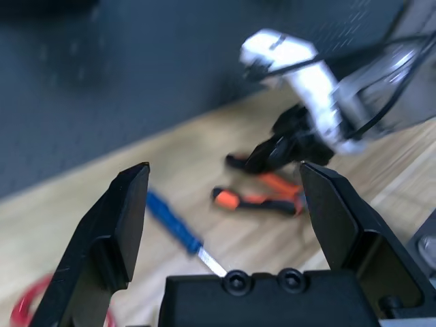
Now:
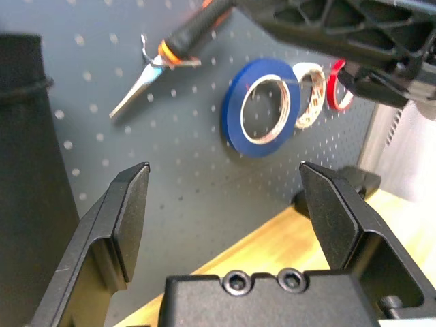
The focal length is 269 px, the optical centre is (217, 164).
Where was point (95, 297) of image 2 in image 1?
on the gripper
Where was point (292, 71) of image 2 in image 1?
out of view
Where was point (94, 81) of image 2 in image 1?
out of view
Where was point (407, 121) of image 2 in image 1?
out of view
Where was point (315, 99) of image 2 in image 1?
out of view
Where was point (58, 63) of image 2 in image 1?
out of view
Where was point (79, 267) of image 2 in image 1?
on the gripper
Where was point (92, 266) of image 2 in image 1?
on the gripper
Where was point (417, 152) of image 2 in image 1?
out of view
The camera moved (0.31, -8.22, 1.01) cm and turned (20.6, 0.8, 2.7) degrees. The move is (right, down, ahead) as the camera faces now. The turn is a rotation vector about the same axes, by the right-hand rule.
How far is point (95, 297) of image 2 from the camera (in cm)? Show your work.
Match in image 1: it moves with the camera, so can't triangulate
Estimated depth: about 7.8 cm
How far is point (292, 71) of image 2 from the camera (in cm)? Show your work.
Match in image 1: out of view, so can't triangulate
Estimated depth: about 33.3 cm
